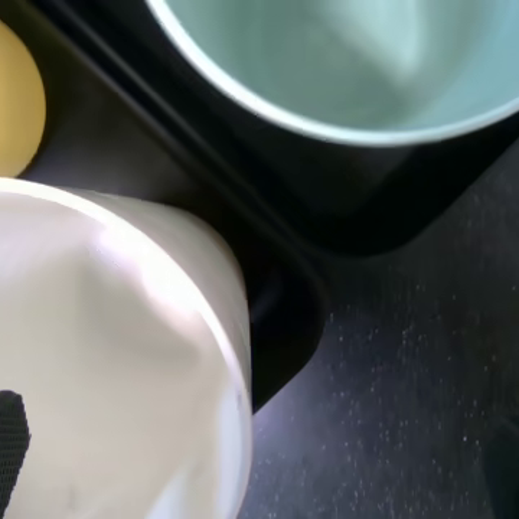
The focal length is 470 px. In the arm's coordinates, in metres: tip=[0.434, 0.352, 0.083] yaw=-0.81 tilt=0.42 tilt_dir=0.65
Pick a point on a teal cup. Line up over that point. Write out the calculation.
Teal cup: pixel (374, 58)
Spot straight below the gripper: (264, 309)
Offset right in the picture ≈ 0.036 m
Offset up in the picture ≈ 0.082 m
Picture right, in the arm's axes = (cos(yaw), sin(yaw)) = (cos(-0.81), sin(-0.81)) = (0.689, -0.724)
Picture up, in the arm's axes = (-sin(yaw), cos(yaw)) = (0.724, 0.689)
Move = offset right · picture right + offset up · picture up = 0.036 · (0.689, -0.724) + 0.082 · (0.724, 0.689) = (0.084, 0.030) m
Target = tip + move = (0.434, 0.352) + (0.084, 0.030) = (0.518, 0.382) m
Length of the move = √(0.084² + 0.030²) = 0.089 m
Already lined up (within 0.02 m)? 0.089 ≥ 0.02, so no
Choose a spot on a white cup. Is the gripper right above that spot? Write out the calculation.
White cup: pixel (26, 332)
Spot straight below the gripper: (264, 309)
Offset right in the picture ≈ -0.073 m
Offset up in the picture ≈ 0.000 m
Picture right, in the arm's axes = (cos(yaw), sin(yaw)) = (cos(-0.81), sin(-0.81)) = (0.689, -0.724)
Picture up, in the arm's axes = (-sin(yaw), cos(yaw)) = (0.724, 0.689)
Move = offset right · picture right + offset up · picture up = -0.073 · (0.689, -0.724) + 0.000 · (0.724, 0.689) = (-0.050, 0.053) m
Target = tip + move = (0.434, 0.352) + (-0.050, 0.053) = (0.384, 0.405) m
Length of the move = √((-0.050)² + 0.053²) = 0.073 m
Lined up (within 0.02 m)? 0.073 ≥ 0.02, so no
